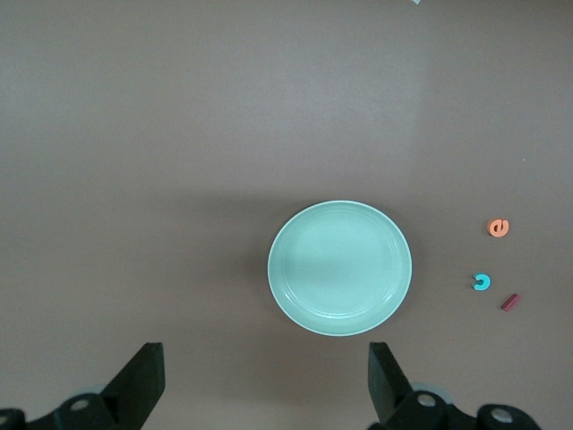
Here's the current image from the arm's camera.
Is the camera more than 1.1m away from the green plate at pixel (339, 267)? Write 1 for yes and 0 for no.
0
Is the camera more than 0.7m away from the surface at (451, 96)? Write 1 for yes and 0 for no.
0
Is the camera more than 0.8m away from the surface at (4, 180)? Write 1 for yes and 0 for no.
0
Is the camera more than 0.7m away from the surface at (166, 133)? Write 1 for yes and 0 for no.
0
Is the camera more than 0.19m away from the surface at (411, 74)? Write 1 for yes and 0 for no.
1
